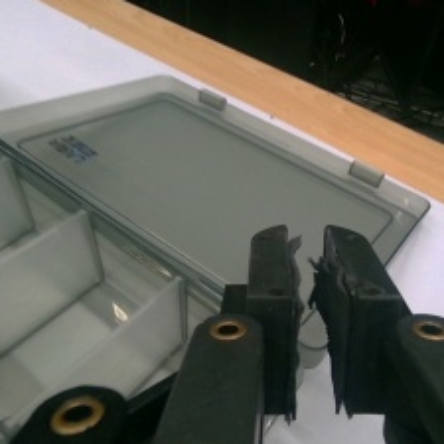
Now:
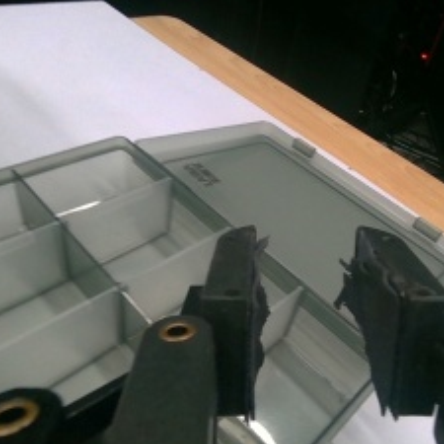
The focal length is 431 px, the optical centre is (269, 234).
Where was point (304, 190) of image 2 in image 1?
[215, 150]
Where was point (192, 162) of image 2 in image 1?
[61, 136]
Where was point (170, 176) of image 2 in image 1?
[8, 156]
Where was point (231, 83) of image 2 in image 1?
[135, 41]
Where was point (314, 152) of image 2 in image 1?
[225, 104]
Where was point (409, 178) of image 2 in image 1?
[348, 119]
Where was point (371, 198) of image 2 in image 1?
[298, 147]
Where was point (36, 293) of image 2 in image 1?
out of view
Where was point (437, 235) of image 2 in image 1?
[378, 180]
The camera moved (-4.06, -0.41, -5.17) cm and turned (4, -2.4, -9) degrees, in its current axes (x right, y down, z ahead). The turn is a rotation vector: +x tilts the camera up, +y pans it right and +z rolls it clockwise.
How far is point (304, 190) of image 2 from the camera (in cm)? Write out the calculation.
In image 1: (215, 150)
Lens distortion: small
With the camera's turn undone = (215, 150) rotated by (-4, 2.4, 9) degrees = (245, 175)
Disparity in x = 245 - 304 = -59 px
Pixels from centre = 245 - 269 = -24 px
Depth = (focal length * move right - pixels from centre * move ahead) / disparity = (431 * (-4.06) - (-24) * (-5.17)) / (-59) = (-1749.86 - 124.08) / (-59) = -1873.94 / (-59) = 31.8 cm
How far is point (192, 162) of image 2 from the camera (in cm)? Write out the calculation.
In image 1: (61, 136)
Lens distortion: small
With the camera's turn undone = (61, 136) rotated by (-4, 2.4, 9) degrees = (101, 140)
Disparity in x = 101 - 192 = -91 px
Pixels from centre = 101 - 269 = -168 px
Depth = (focal length * move right - pixels from centre * move ahead) / disparity = (431 * (-4.06) - (-168) * (-5.17)) / (-91) = (-1749.86 - 868.56) / (-91) = -2618.42 / (-91) = 28.8 cm
